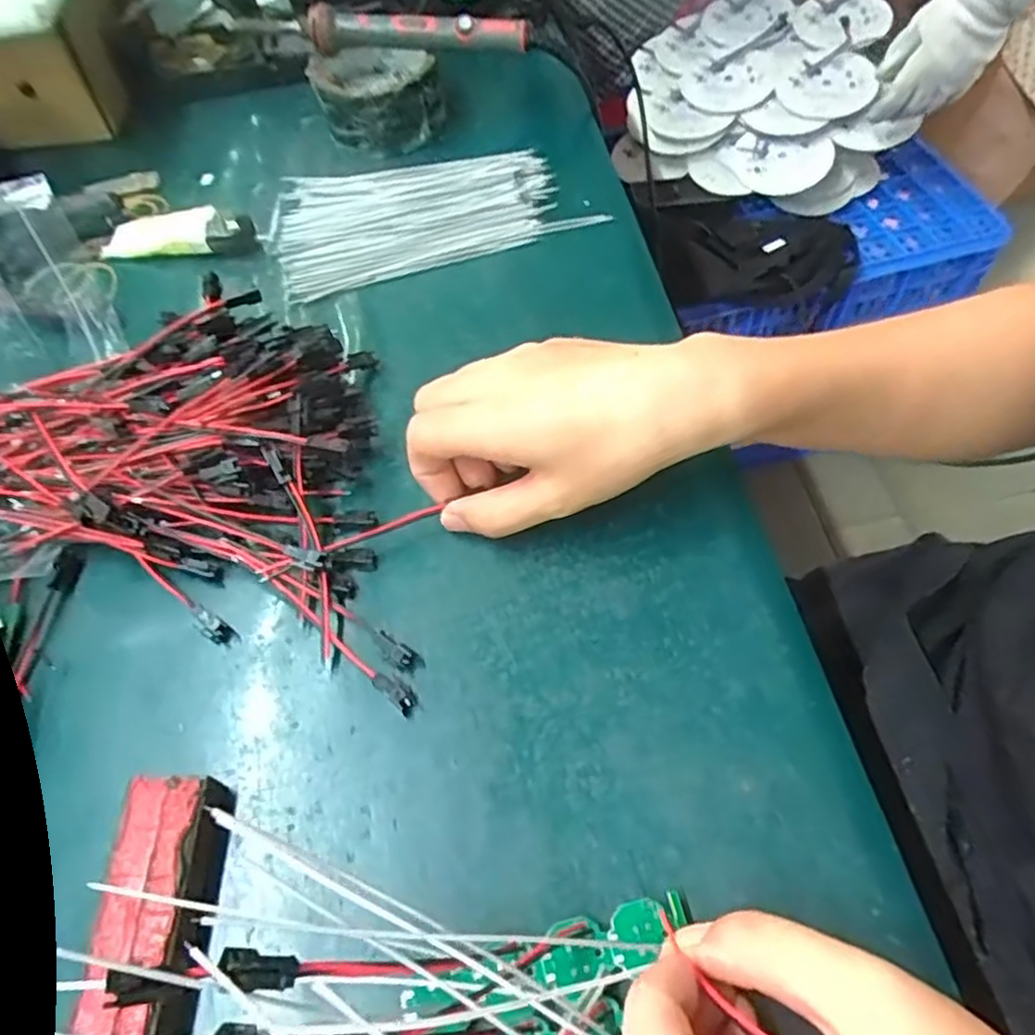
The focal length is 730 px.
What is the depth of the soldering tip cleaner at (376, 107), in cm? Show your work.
Opposite edges: (315, 94), (444, 94)
True size ≈ 8.6 cm
Size in pixels = 444 - 315 = 129 px
Depth = focal length × true size / size in pixels = 730 × 8.6 / 129 = 48.7 cm
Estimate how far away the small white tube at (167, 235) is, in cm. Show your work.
Opposite edges: (101, 250), (254, 233)
True size ≈ 9.3 cm
Size in pixels = √((254 - 101)² + (250 - 233)²) = 154 px
Depth = focal length × true size / size in pixels = 730 × 9.3 / 154 = 44.1 cm
